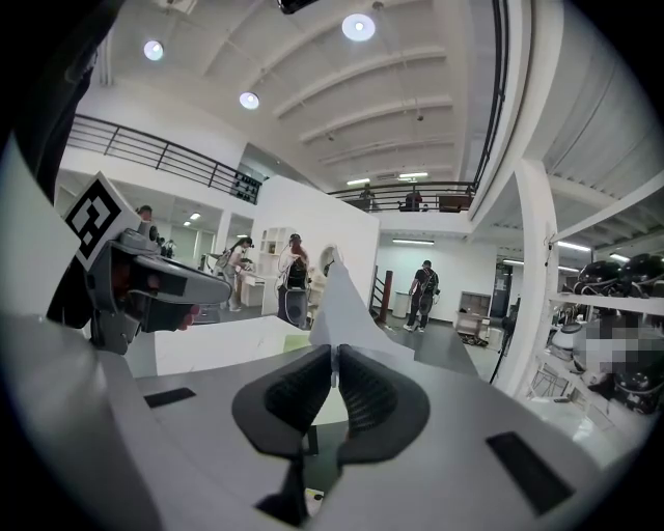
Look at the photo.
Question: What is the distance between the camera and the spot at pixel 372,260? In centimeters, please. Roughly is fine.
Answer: roughly 253 centimeters

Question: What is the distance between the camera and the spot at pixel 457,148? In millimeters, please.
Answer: roughly 3795 millimeters

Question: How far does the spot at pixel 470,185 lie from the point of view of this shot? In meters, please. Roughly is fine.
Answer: roughly 2.93 meters

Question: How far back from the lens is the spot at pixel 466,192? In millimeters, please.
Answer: roughly 3071 millimeters

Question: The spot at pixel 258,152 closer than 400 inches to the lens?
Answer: yep

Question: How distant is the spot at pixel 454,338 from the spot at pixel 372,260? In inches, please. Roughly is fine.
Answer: roughly 112 inches

